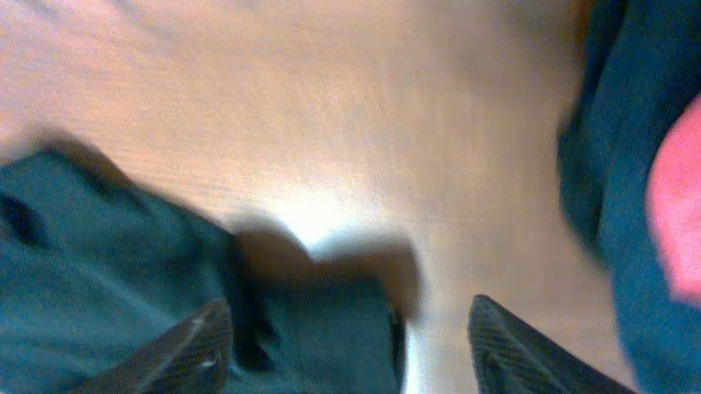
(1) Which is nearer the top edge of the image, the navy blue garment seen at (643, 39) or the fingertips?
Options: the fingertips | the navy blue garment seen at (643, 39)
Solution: the navy blue garment seen at (643, 39)
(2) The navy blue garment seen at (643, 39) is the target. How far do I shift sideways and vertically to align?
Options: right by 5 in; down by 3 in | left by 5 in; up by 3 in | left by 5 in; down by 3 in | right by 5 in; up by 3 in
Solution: right by 5 in; up by 3 in
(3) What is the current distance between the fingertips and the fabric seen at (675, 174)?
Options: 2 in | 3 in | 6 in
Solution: 6 in
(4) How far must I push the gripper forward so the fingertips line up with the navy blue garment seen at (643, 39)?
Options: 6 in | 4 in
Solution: 4 in
